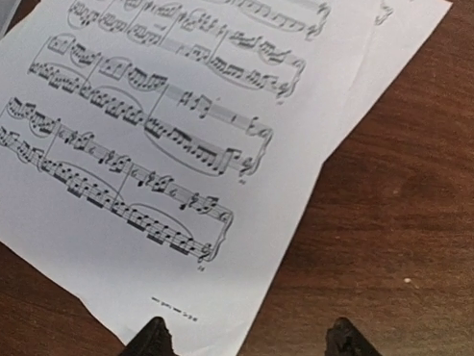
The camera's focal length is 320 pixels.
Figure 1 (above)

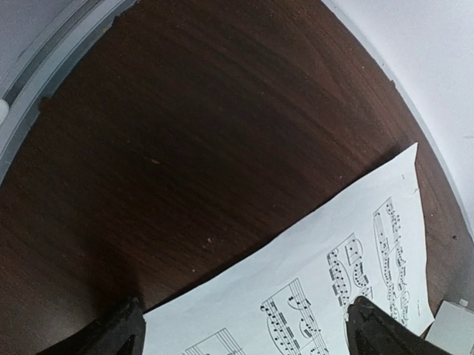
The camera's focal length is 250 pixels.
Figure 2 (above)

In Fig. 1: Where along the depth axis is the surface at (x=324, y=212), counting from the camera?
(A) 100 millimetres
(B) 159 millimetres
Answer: B
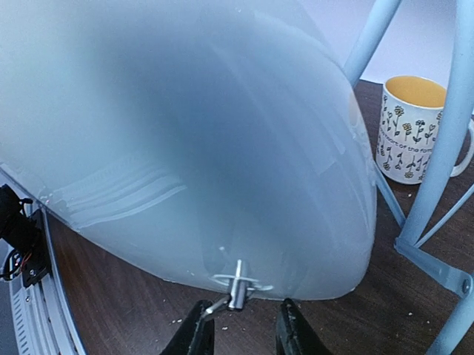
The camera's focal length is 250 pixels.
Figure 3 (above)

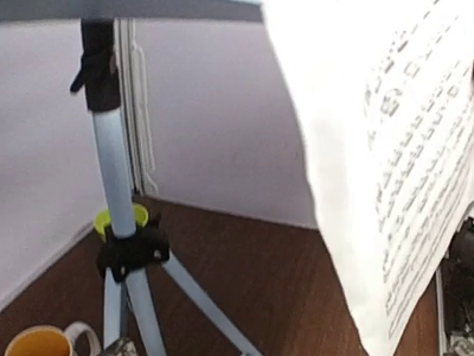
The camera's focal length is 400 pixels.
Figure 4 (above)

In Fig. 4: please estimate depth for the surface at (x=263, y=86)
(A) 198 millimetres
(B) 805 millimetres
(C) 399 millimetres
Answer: B
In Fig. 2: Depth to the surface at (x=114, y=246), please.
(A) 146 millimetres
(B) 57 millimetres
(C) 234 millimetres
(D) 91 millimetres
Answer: D
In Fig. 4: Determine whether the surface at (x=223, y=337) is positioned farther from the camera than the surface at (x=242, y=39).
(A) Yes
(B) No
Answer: B
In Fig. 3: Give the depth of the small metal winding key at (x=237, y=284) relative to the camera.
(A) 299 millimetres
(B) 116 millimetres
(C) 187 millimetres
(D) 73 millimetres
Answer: D
